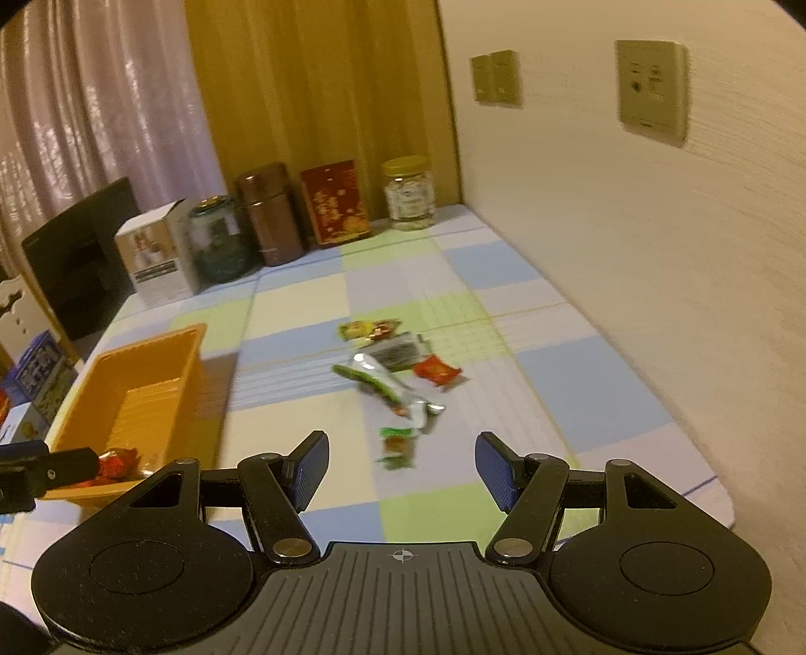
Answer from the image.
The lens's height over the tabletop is 0.286 m.
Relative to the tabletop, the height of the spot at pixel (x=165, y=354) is 0.042 m.
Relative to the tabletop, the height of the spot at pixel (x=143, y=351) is 0.057 m.
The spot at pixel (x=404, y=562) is 0.226 m above the tabletop.
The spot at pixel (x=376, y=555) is 0.226 m above the tabletop.
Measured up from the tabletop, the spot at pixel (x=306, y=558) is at 0.228 m.
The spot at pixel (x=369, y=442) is 0.000 m above the tabletop.
